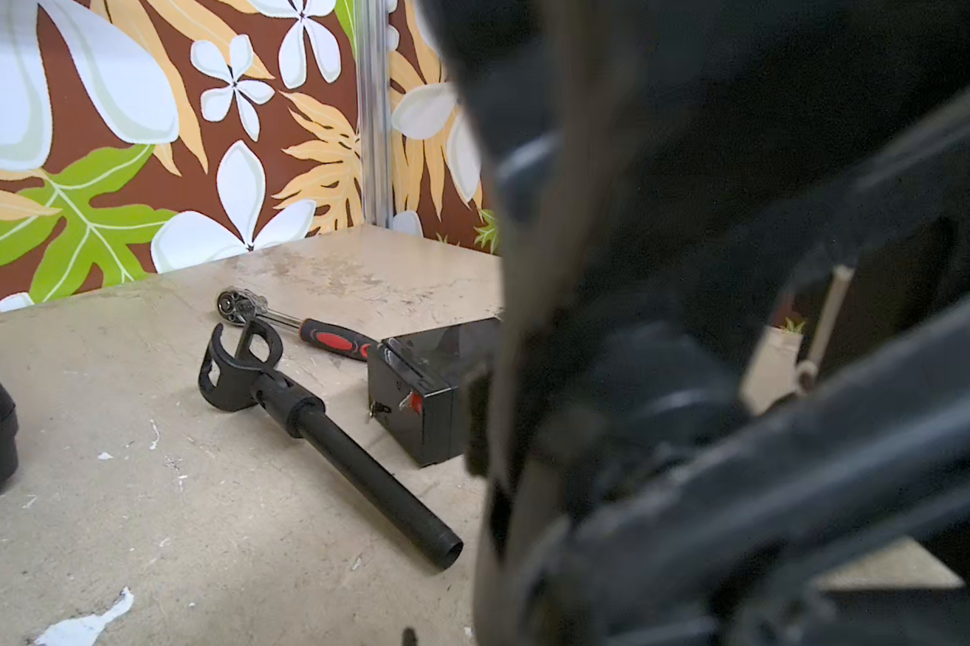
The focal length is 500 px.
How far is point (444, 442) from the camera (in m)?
0.285
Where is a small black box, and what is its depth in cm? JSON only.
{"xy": [421, 363], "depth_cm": 29.0}
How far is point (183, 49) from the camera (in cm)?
49.3
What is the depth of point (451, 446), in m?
0.290
